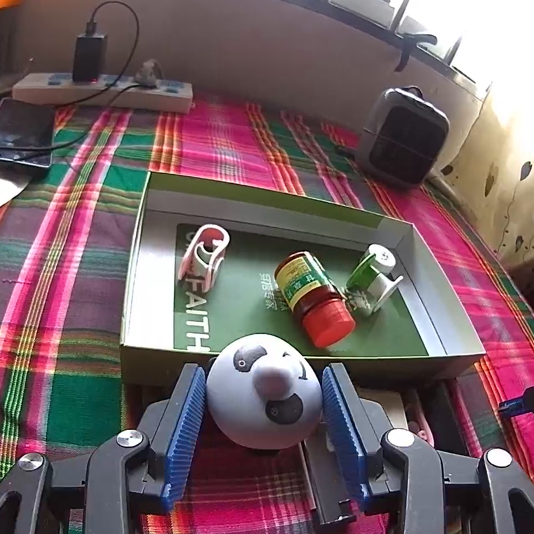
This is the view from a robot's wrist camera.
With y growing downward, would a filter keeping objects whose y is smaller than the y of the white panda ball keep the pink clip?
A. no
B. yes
B
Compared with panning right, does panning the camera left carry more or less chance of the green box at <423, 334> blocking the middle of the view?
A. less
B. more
A
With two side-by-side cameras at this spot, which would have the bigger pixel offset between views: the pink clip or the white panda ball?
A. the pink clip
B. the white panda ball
B
